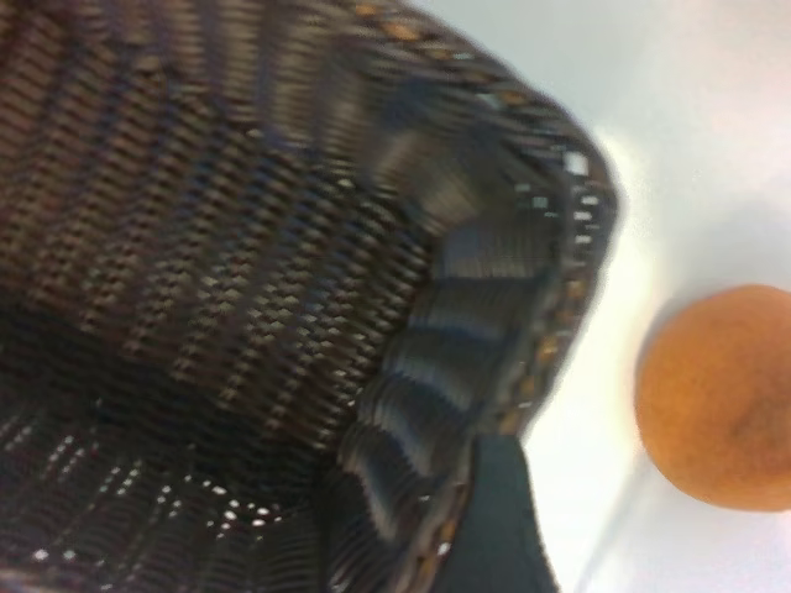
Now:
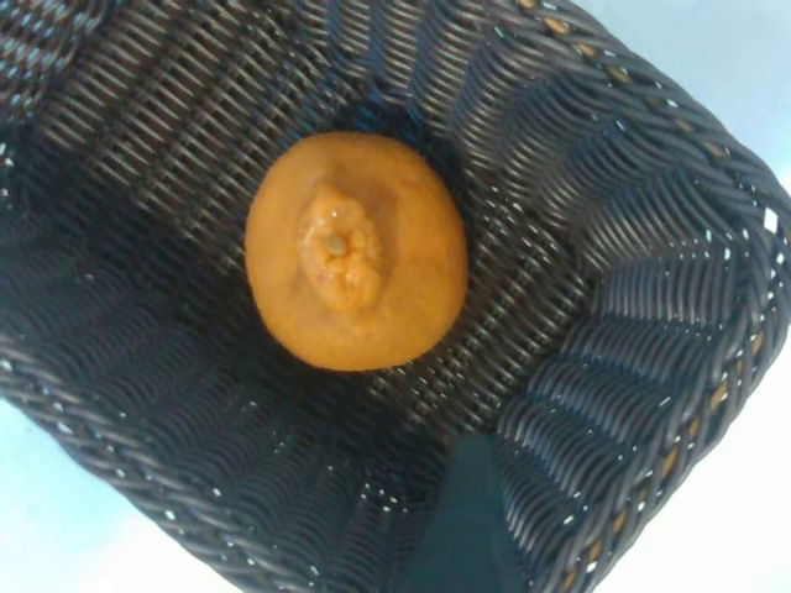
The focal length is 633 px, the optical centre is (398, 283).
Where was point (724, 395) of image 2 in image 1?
[552, 349]
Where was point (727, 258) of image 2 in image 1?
[537, 206]
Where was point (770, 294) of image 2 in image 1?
[582, 237]
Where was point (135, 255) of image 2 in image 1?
out of view
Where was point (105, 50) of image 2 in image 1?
out of view
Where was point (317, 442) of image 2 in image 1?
[165, 469]
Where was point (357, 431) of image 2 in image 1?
[211, 448]
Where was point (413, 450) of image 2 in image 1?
[275, 455]
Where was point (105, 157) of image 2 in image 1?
out of view
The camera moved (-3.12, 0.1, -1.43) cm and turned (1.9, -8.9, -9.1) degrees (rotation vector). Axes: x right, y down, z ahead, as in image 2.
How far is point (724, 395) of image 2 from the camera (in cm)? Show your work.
In image 1: (552, 349)
Lens distortion: small
Without the rotation = (552, 349) rotated by (-1.9, 8.9, 9.1) degrees = (647, 407)
Disparity in x = 647 - 724 = -77 px
Pixels from centre = 647 - 398 = 249 px
Depth = (focal length * move right - pixels from centre * move ahead) / disparity = (633 * (-3.12) - 249 * (-1.43)) / (-77) = (-1974.96 - (-356.07)) / (-77) = -1618.89 / (-77) = 21.0 cm
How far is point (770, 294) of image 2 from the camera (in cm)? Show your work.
In image 1: (582, 237)
Lens distortion: small
Without the rotation = (582, 237) rotated by (-1.9, 8.9, 9.1) degrees = (698, 295)
Disparity in x = 698 - 770 = -72 px
Pixels from centre = 698 - 398 = 300 px
Depth = (focal length * move right - pixels from centre * move ahead) / disparity = (633 * (-3.12) - 300 * (-1.43)) / (-72) = (-1974.96 - (-429)) / (-72) = -1545.96 / (-72) = 21.5 cm
